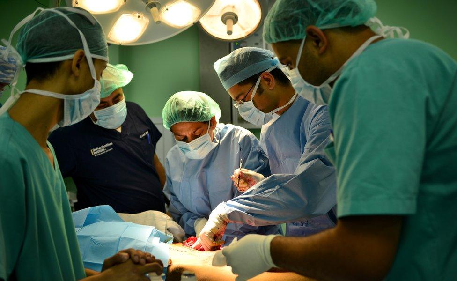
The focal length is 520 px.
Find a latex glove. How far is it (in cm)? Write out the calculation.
Pixel: (213, 229)
Edges: (203, 248), (224, 202)
Apparent size = sqrt((224 - 203)^2 + (248 - 202)^2) = 51 px
Physical size: about 17.6 cm
Distance = focal length * physical size / apparent size = 520 * 17.6 / 51 = 179.5 cm
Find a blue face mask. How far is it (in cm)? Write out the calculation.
Pixel: (198, 146)
Edges: (182, 152), (216, 142)
Apparent size = sqrt((216 - 182)^2 + (152 - 142)^2) = 35 px
Physical size: about 14.1 cm
Distance = focal length * physical size / apparent size = 520 * 14.1 / 35 = 209.5 cm
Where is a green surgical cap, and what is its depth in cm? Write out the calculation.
Pixel: (60, 36)
Edges: (18, 40), (103, 32)
Apparent size = sqrt((103 - 18)^2 + (40 - 32)^2) = 85 px
Physical size: about 21.2 cm
Distance = focal length * physical size / apparent size = 520 * 21.2 / 85 = 129.7 cm
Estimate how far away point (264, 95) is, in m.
1.86
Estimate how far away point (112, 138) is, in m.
2.13
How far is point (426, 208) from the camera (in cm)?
102.7
